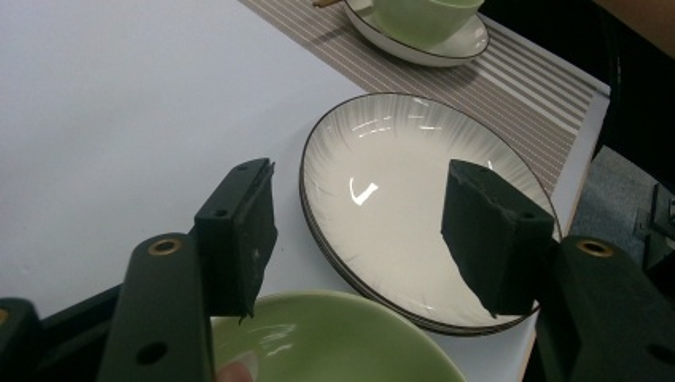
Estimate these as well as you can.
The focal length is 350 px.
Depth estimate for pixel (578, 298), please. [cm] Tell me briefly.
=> Looks like 6.0 cm.
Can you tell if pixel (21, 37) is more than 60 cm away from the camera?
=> No
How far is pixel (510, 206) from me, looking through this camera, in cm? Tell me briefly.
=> Roughly 8.0 cm from the viewpoint.
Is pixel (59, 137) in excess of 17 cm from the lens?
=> Yes
